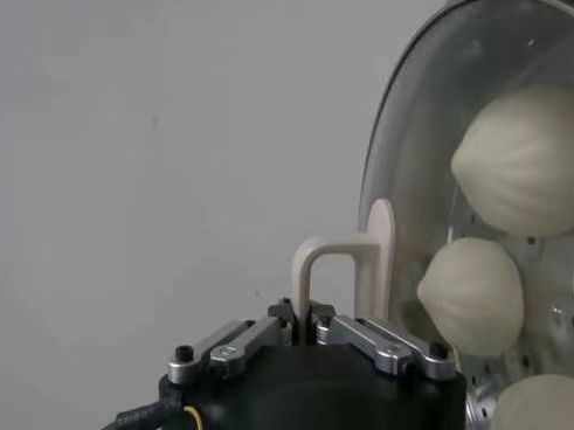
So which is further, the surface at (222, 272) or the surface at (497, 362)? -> It's the surface at (222, 272).
